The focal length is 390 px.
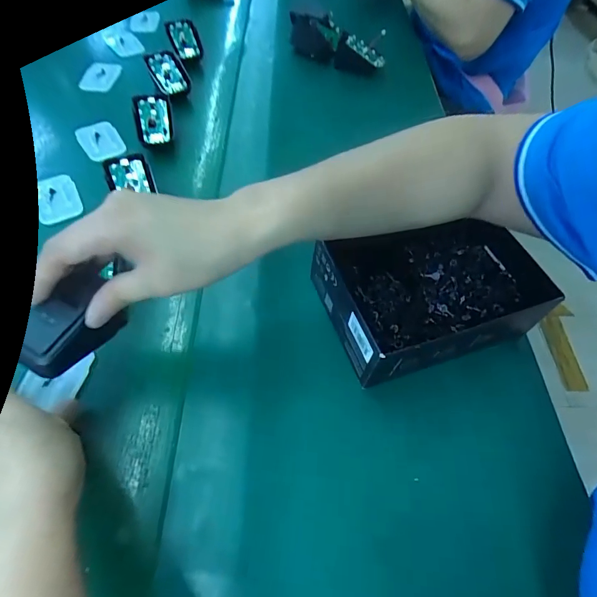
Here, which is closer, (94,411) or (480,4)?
(94,411)

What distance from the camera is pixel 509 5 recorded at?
23.40 inches

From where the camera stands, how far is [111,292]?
0.797 feet

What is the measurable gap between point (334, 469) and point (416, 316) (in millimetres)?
144

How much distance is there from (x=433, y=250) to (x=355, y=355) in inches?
5.84

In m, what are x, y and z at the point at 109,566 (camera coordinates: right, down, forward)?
(-0.119, 0.168, 0.248)

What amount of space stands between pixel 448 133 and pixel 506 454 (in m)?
0.255

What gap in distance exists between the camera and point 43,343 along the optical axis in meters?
0.236

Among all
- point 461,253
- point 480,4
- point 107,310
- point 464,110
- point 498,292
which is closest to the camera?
point 107,310

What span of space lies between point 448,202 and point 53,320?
0.277 meters

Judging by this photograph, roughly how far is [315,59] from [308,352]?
485 millimetres

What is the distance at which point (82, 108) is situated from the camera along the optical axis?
1.981 ft

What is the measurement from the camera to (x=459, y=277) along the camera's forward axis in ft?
1.225

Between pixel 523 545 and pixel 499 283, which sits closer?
pixel 523 545

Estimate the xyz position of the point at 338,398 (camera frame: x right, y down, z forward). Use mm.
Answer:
(35, 87, 344)

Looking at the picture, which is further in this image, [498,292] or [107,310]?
[498,292]

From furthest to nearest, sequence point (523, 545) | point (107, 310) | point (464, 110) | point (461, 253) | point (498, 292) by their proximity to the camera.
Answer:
point (464, 110), point (461, 253), point (498, 292), point (523, 545), point (107, 310)

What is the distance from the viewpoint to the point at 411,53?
0.635 meters

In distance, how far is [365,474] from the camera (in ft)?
1.027

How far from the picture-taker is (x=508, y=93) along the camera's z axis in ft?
2.771

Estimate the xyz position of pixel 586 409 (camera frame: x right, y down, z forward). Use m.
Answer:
(0.776, 0.299, 1.065)

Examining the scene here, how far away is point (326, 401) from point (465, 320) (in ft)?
0.448

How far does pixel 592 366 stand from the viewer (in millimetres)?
1111
